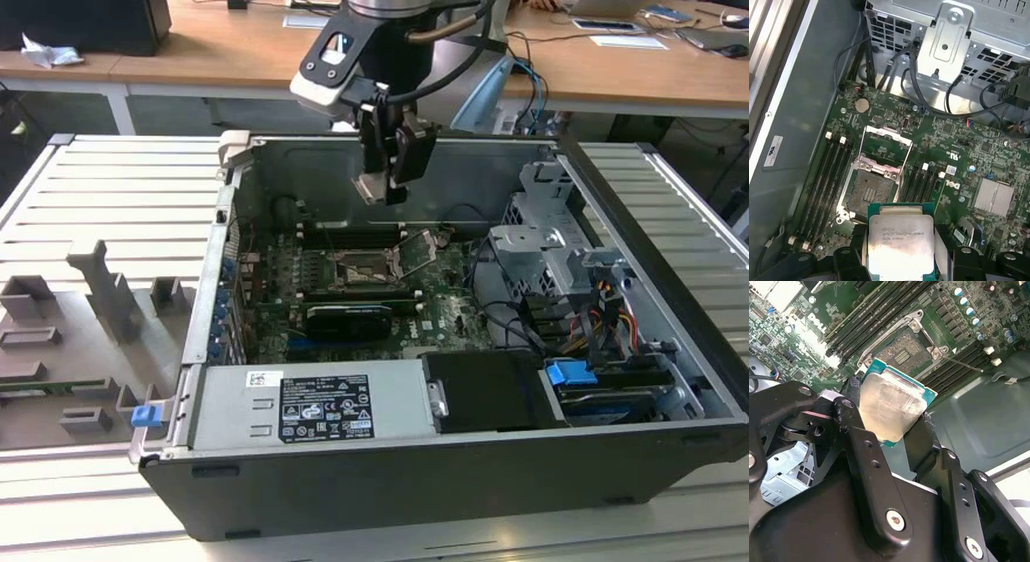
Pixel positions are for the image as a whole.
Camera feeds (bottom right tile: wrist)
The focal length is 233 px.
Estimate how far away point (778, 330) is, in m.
0.282
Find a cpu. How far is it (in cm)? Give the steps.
Position in the image: (890, 407)
Endpoints: (860, 388), (915, 421)
Apparent size = √((915 − 860)² + (421 − 388)²) = 64 px
Actual size ≈ 4.1 cm
Distance from the camera = focal length × actual size ÷ apparent size = 233 × 4.1 ÷ 64 = 14.9 cm
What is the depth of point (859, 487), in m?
0.070
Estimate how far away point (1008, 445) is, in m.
0.220
